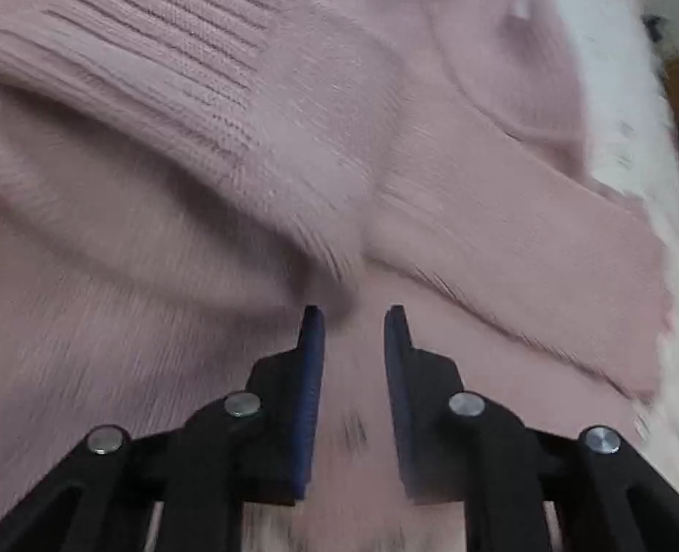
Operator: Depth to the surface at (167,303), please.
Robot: roughly 0.11m
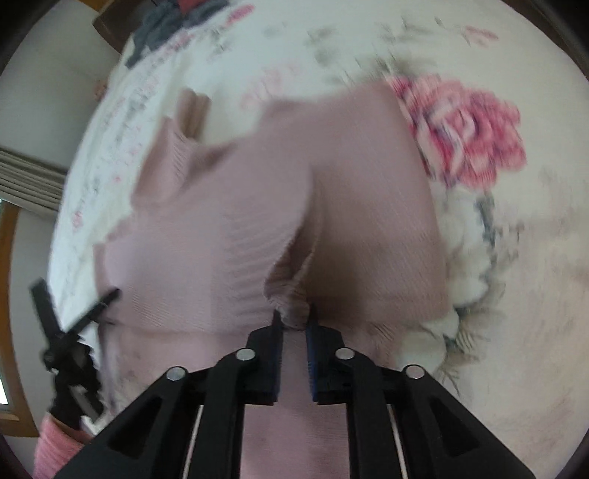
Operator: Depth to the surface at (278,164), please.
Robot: roughly 0.14m
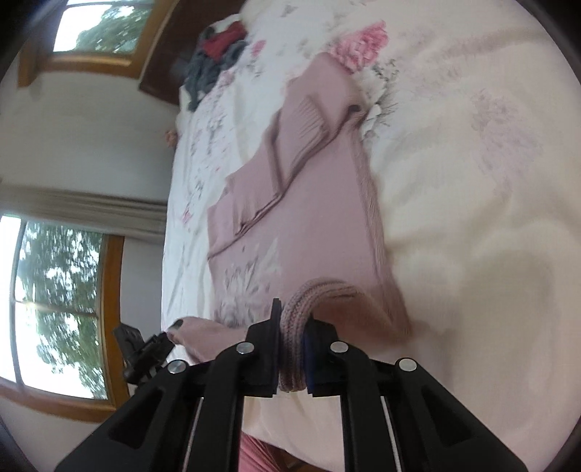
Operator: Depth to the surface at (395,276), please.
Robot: roughly 0.17m
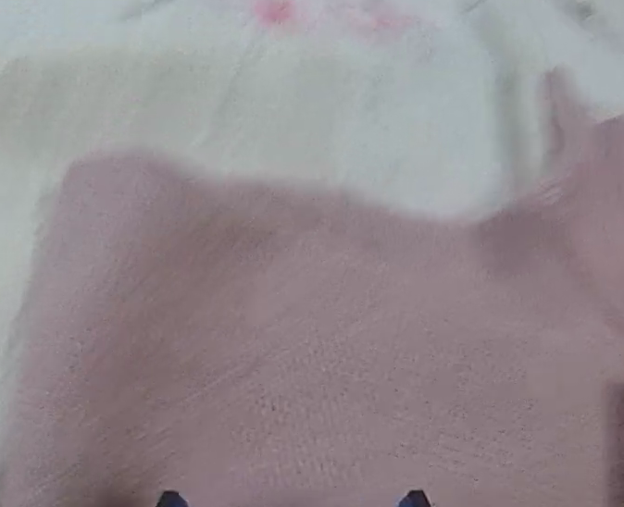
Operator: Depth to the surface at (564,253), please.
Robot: roughly 0.22m
